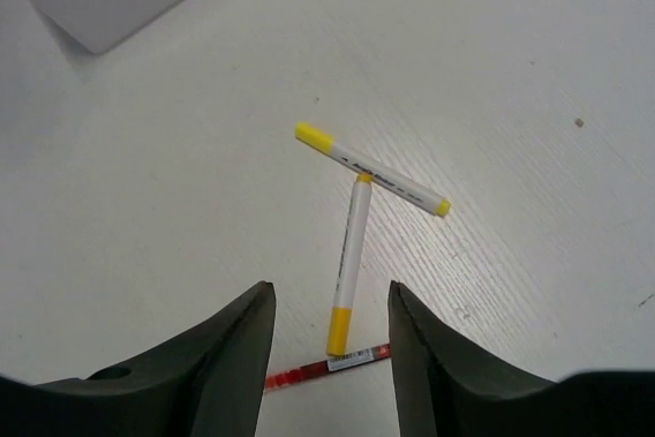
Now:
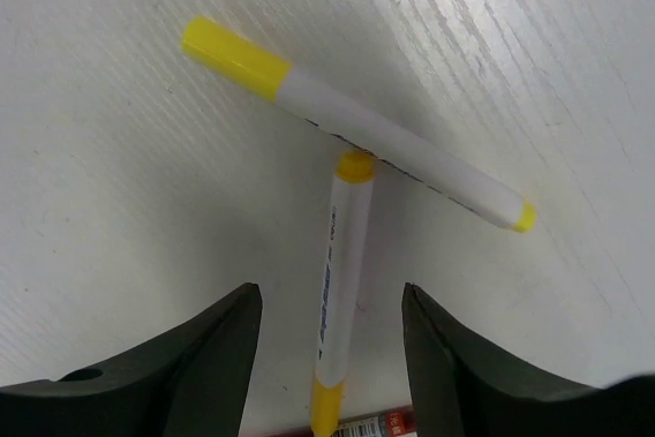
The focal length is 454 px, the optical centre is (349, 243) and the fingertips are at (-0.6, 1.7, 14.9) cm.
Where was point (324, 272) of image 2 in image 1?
[344, 236]
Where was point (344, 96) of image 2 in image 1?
[359, 150]
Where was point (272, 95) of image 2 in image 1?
[328, 148]
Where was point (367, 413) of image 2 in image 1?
[364, 347]
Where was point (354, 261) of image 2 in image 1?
[360, 231]
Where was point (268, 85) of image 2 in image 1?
[326, 143]
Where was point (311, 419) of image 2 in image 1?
[327, 342]
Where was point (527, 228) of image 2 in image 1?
[446, 215]
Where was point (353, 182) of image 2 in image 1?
[362, 182]
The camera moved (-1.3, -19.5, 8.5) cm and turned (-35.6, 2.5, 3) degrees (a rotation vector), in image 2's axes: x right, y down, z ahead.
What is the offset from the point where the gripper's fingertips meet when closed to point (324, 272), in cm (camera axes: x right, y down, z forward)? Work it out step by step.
In image 1: (344, 236)
Lens distortion: small
Without the rotation = (344, 236) rotated by (35.6, -2.5, -3) degrees = (310, -92)
Shift in y = -92 − 272 = -364 px
Pixels from centre = -92 − 243 = -335 px
Depth = (focal length × move down − pixels from centre × move ahead) / shift = (454 × (-19.5) − (-335) × 8.5) / (-364) = (-8853 − (-2847.5)) / (-364) = -6005.5 / (-364) = 16.5 cm
Right of the camera = (x − centre x) × depth / focal length = (324 − 349) × 16.5 / 454 = -0.9 cm
Down from the camera = (y − centre y) × depth / focal length = (272 − 243) × 16.5 / 454 = 1.1 cm
From the fingertips = (right, down, depth) − fingertips = (-0.9, 1.1, 16.5) − (-0.6, 1.7, 14.9) = (-0.3, -0.6, 1.6) cm
Between the fingers? maybe
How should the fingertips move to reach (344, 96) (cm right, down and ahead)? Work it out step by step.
In image 1: (359, 150)
Lens distortion: small
Without the rotation = (359, 150) rotated by (35.6, -2.5, -3) degrees = (322, -247)
Shift in y = -247 − 96 = -343 px
Pixels from centre = -247 − 243 = -490 px
Depth = (focal length × move down − pixels from centre × move ahead) / shift = (454 × (-19.5) − (-490) × 8.5) / (-343) = (-8853 − (-4165)) / (-343) = -4688 / (-343) = 13.7 cm
Right of the camera = (x − centre x) × depth / focal length = (344 − 349) × 13.7 / 454 = -0.2 cm
Down from the camera = (y − centre y) × depth / focal length = (96 − 243) × 13.7 / 454 = -4.4 cm
From the fingertips = (right, down, depth) − fingertips = (-0.2, -4.4, 13.7) − (-0.6, 1.7, 14.9) = (0.4, -6.1, -1.2) cm
Between the fingers? no
